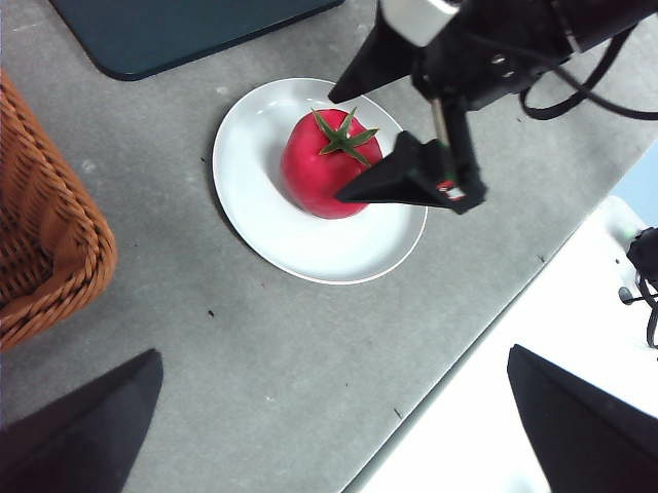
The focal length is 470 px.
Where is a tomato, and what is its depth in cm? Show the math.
Position in the image: (330, 149)
Opposite edges: (314, 213), (345, 113)
Size in pixels = √((345 − 314)² + (213 − 113)²) = 105 px
Real size ≈ 7.9 cm
Depth = focal length × real size ÷ size in pixels = 470 × 7.9 ÷ 105 = 35.4 cm
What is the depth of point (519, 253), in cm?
45.9
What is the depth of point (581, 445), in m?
0.09
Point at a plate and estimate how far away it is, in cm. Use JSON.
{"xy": [351, 251], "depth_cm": 38.9}
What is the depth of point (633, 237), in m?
0.53
